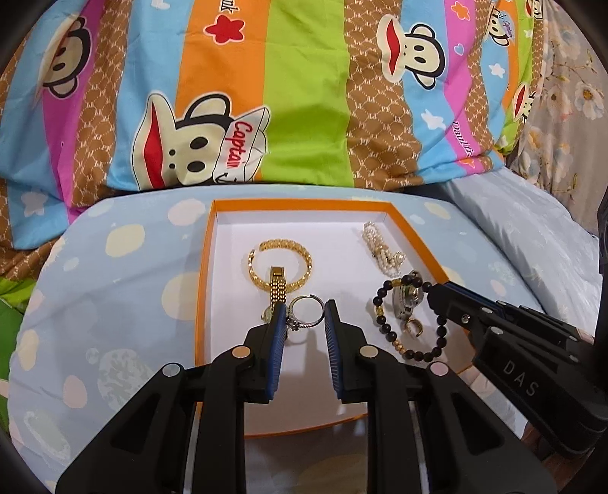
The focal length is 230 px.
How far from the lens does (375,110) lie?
362 mm

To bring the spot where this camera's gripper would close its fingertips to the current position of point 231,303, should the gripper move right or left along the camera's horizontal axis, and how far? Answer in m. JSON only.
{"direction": "left", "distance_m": 0.056}

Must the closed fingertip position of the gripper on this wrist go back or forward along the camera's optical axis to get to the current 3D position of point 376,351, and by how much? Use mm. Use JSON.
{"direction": "back", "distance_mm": 55}

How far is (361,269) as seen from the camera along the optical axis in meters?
0.222

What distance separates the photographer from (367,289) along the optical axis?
0.671 ft

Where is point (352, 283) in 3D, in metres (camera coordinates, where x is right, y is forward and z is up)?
(0.044, 0.208, -0.033)

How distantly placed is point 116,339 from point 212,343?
8.3cm

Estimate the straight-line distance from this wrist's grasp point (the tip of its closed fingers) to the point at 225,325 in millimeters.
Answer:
68

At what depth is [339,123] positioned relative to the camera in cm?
34.6

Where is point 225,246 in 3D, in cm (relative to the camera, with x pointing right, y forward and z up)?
(-7.6, 21.7, 0.0)

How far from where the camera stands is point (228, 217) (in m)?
0.235

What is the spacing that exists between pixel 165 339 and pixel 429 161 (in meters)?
0.477

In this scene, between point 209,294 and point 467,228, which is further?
point 467,228

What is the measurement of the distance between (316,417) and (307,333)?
63 mm

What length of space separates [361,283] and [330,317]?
0.358 ft

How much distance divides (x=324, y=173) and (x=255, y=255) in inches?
7.75

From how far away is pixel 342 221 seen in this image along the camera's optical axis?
0.885 feet

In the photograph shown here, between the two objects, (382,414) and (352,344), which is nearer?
(382,414)

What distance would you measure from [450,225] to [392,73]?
329 millimetres

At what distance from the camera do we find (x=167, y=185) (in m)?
0.304

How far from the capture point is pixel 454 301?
0.393ft

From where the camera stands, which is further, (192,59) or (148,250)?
(192,59)

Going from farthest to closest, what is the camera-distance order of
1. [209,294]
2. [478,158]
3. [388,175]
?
[478,158], [388,175], [209,294]

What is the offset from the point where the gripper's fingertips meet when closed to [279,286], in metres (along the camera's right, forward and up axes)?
(-0.019, 0.056, 0.002)

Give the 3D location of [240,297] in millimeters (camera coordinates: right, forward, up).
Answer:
(-51, 180, -41)

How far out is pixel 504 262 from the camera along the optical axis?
10.65 inches

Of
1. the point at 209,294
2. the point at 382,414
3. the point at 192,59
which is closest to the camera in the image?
the point at 382,414
